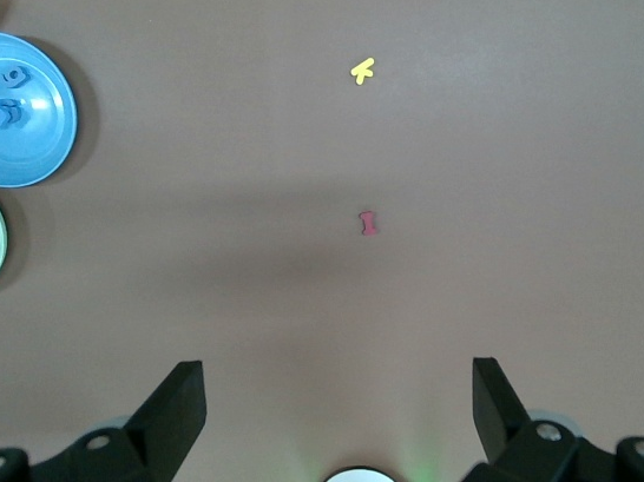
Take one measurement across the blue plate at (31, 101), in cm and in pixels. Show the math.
True size ≈ 17.7 cm
Edge pixels: (32, 46), (32, 183)
Size in pixels = 183 − 46 = 137 px
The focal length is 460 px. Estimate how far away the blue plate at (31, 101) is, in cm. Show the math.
Distance = focal length × true size ÷ size in pixels = 460 × 17.7 ÷ 137 = 59.4 cm
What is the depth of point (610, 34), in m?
0.586
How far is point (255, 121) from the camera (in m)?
0.611
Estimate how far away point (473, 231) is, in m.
0.637
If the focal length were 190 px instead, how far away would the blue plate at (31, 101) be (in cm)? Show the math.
Distance = focal length × true size ÷ size in pixels = 190 × 17.7 ÷ 137 = 24.5 cm
